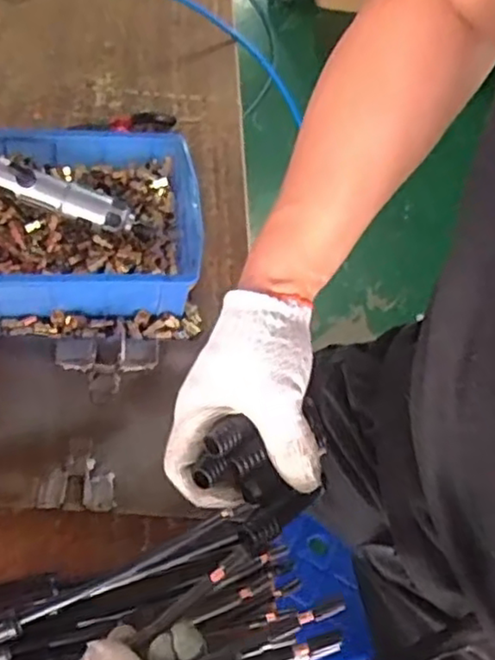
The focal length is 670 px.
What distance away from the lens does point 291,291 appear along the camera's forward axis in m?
0.44

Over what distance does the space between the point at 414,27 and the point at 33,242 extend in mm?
440

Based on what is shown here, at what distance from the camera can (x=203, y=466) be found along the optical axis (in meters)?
0.42

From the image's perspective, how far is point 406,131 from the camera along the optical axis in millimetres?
452

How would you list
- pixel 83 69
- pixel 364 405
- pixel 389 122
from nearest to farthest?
1. pixel 389 122
2. pixel 364 405
3. pixel 83 69

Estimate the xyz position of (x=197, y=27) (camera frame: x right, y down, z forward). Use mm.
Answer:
(-80, -458, 1008)

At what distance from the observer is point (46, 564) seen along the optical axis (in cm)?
57.0

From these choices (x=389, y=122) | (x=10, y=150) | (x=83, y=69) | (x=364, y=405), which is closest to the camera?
(x=389, y=122)

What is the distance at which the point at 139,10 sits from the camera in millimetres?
991

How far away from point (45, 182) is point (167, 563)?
392mm

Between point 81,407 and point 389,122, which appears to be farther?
point 81,407

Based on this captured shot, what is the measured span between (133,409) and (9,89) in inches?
19.38

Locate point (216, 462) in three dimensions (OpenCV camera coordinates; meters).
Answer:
(-0.022, 0.083, 0.423)

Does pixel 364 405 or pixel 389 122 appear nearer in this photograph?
pixel 389 122

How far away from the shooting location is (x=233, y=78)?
0.94 m

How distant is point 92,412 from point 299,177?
302 mm

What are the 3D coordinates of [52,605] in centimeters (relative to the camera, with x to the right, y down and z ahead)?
(-14.6, 20.4, 47.7)

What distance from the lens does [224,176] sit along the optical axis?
832 mm

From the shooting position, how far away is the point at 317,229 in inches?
17.69

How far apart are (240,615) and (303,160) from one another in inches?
14.28

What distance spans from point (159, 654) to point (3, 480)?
0.816ft

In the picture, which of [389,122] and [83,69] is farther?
[83,69]

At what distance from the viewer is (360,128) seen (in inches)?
17.53
